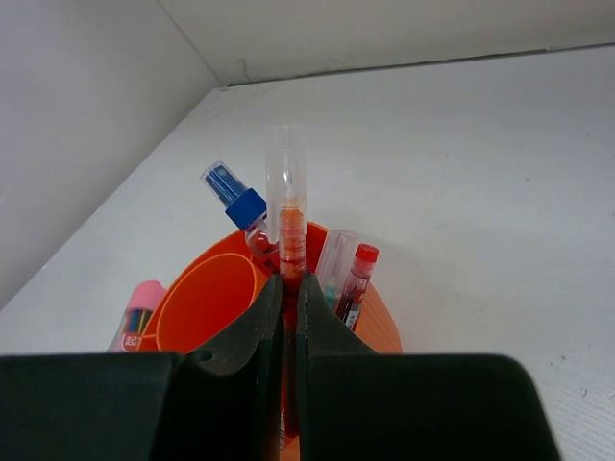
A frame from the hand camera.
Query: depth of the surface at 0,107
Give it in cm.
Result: Looks like 59.2 cm.
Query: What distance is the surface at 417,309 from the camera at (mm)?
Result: About 258 mm.
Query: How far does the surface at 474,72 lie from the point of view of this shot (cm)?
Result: I'd estimate 39.3 cm.
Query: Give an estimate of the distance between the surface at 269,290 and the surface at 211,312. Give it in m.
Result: Around 0.104 m.
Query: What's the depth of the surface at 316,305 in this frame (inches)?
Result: The depth is 4.2 in.
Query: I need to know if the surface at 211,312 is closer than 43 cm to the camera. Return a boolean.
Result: True
